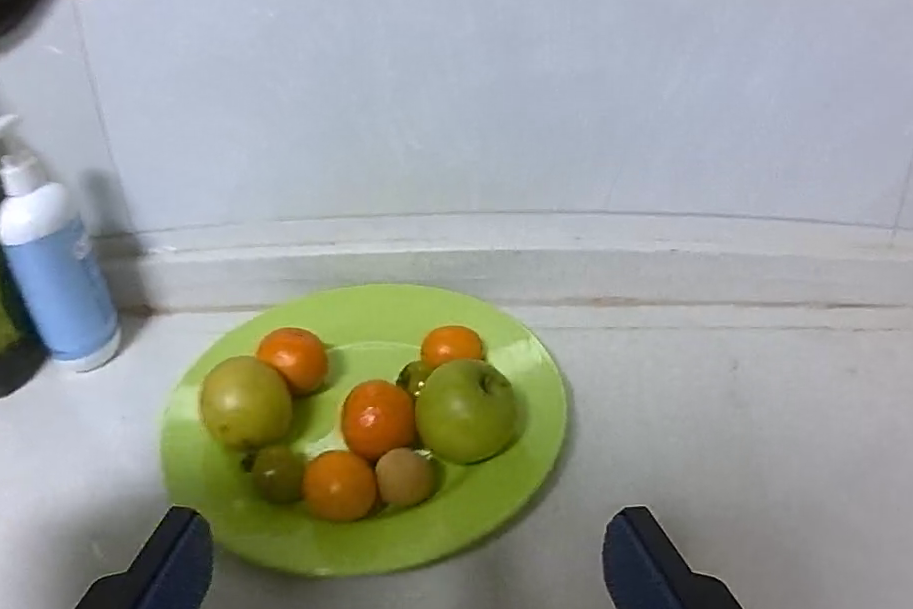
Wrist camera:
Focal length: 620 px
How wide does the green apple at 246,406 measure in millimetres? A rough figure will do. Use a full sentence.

The real width of the green apple at 246,406 is roughly 47 mm.

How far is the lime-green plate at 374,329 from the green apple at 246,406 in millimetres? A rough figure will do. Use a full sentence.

Measured point to point, the lime-green plate at 374,329 and the green apple at 246,406 are 117 mm apart.

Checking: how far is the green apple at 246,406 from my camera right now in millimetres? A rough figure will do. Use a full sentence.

In camera coordinates, the green apple at 246,406 has a depth of 297 mm.

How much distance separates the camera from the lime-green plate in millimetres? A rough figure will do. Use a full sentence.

The image puts the lime-green plate at a depth of 390 mm.

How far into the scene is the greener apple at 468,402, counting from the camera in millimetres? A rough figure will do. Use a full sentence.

Along the camera's viewing axis, the greener apple at 468,402 is 279 mm out.

